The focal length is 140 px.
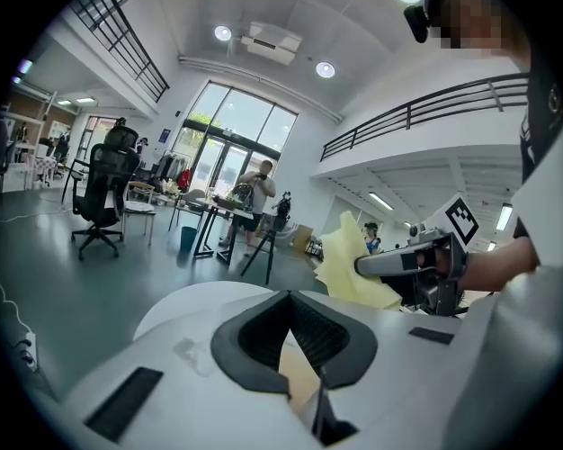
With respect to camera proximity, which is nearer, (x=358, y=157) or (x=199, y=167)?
(x=358, y=157)

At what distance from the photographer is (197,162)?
3.798 meters

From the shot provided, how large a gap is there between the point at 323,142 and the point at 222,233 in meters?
4.457

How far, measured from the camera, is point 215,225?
3.300m

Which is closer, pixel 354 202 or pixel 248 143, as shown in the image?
pixel 248 143

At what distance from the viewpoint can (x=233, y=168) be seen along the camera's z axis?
4169 mm

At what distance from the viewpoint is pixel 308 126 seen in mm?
4118

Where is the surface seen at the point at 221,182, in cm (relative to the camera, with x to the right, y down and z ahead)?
(-196.0, -139.6, 415.2)

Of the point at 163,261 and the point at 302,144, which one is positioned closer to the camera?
the point at 163,261

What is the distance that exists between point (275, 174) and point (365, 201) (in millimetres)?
3837

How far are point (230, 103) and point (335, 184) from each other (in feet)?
15.592

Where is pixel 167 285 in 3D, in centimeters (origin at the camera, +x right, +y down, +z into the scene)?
(-102.2, 54.3, 96.0)

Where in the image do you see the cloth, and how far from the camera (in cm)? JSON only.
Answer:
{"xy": [352, 270], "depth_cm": 16.4}

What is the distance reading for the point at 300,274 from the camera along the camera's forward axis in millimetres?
2405

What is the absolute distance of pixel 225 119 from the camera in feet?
12.122

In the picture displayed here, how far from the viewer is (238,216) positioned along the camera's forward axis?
72.00 inches

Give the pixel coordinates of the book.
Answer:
[297,377]

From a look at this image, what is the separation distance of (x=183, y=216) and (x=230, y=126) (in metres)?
3.274

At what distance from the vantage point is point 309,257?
13.042ft
